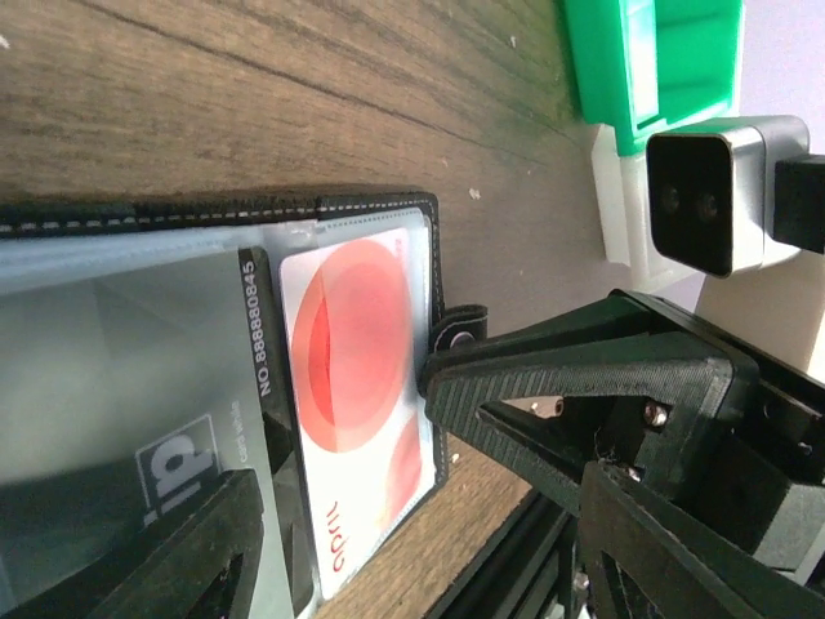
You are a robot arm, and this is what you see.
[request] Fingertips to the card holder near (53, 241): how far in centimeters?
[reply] 7.3 centimetres
